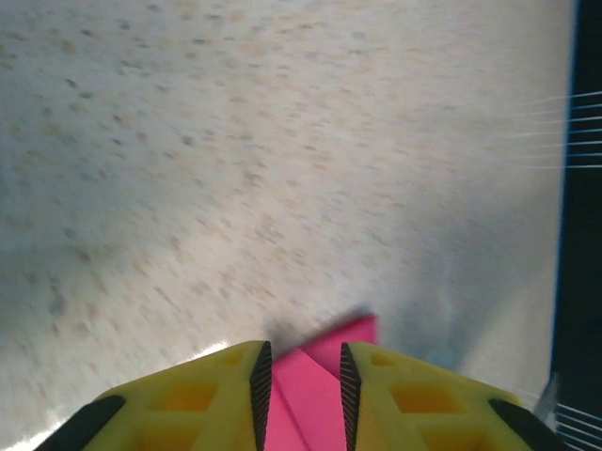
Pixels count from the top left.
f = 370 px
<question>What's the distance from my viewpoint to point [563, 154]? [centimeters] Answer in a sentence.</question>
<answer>Its depth is about 53.7 centimetres.</answer>
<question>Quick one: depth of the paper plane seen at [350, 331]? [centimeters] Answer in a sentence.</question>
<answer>It's 19.3 centimetres away.</answer>
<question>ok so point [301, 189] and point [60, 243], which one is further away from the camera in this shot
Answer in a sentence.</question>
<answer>Point [301, 189] is deeper.</answer>
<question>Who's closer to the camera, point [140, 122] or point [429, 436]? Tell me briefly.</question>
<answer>Point [429, 436], it seems.</answer>
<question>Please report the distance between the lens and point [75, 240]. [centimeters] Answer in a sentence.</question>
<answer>Point [75, 240] sits about 10.2 centimetres away.</answer>
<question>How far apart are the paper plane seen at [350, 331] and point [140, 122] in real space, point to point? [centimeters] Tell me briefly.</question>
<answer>Roughly 14.2 centimetres.</answer>
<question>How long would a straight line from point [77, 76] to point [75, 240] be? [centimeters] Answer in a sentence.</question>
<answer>I'd say 4.5 centimetres.</answer>
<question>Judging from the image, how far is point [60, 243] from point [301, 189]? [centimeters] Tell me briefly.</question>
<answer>Approximately 9.4 centimetres.</answer>
